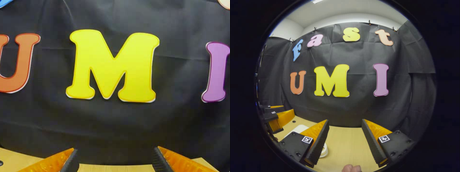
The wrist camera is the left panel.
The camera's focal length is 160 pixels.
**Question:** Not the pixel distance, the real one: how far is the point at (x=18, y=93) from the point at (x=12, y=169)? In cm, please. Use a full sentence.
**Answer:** Going straight from the point at (x=18, y=93) to the point at (x=12, y=169) covers 36.0 cm.

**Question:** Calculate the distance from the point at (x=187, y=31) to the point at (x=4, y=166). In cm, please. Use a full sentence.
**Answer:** The point at (x=187, y=31) and the point at (x=4, y=166) are 100.8 cm apart.

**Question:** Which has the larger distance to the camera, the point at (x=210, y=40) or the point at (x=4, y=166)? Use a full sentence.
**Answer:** Between the point at (x=210, y=40) and the point at (x=4, y=166), the greater distance from the camera belongs to the point at (x=210, y=40).

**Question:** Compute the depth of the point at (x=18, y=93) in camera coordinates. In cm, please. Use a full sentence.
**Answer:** Relative to the camera, the point at (x=18, y=93) sits at a depth of 53.9 cm.

